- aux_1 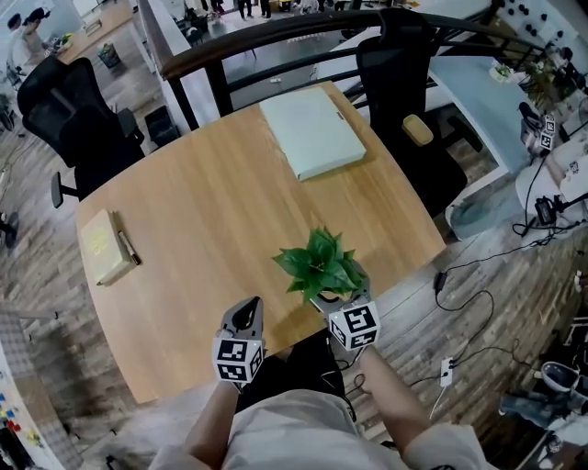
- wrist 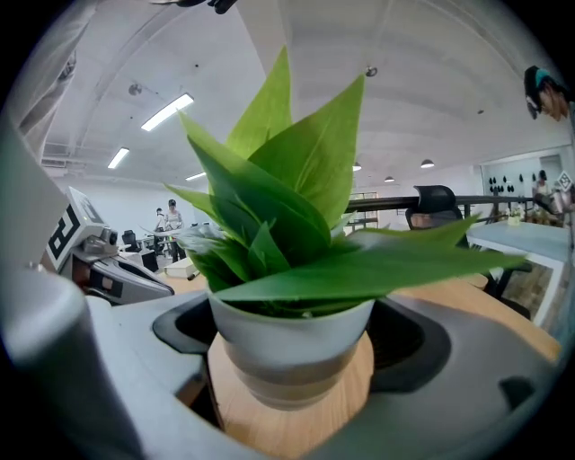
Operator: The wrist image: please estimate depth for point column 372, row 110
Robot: 261cm.
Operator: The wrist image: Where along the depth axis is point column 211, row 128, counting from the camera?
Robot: 302cm.
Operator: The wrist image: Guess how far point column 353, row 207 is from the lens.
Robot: 76cm.
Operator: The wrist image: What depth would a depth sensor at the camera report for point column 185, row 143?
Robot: 325cm.
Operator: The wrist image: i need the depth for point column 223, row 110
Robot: 246cm.
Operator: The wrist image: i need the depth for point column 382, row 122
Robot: 299cm.
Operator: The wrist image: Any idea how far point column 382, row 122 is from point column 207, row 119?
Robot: 489cm.
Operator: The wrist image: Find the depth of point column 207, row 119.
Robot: 260cm.
